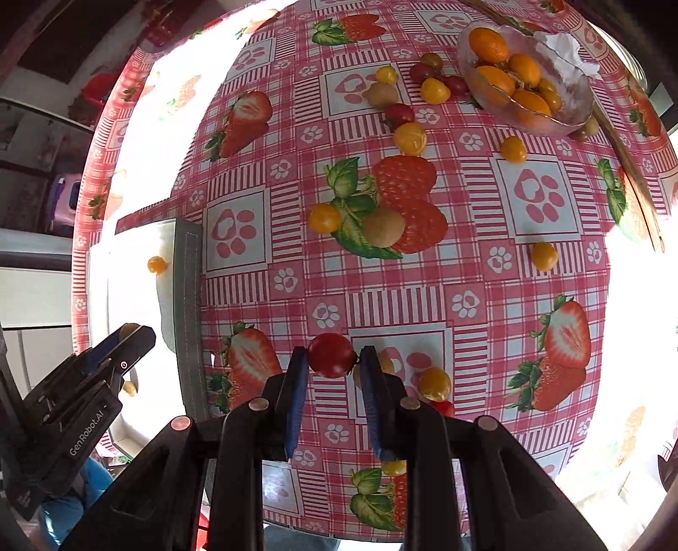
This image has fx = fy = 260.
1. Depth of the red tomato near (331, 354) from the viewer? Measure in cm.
~11.1 centimetres
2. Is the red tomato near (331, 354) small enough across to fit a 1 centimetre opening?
no
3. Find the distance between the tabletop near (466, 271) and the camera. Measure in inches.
~6.2 inches
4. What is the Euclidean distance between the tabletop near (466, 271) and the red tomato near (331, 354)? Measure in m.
~0.110 metres
